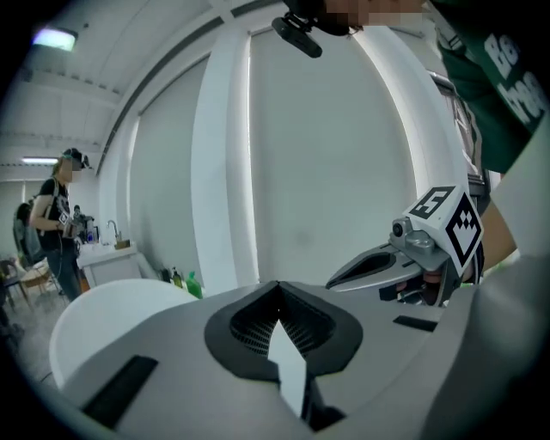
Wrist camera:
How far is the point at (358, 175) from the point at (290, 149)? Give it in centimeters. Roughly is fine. Approx. 30cm.
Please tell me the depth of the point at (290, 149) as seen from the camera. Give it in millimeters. Approx. 512mm.
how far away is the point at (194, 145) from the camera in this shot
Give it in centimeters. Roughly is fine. Approx. 48cm.
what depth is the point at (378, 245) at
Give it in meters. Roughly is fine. Approx. 0.45m.
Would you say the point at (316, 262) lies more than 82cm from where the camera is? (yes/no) No.
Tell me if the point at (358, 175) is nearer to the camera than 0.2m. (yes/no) No.
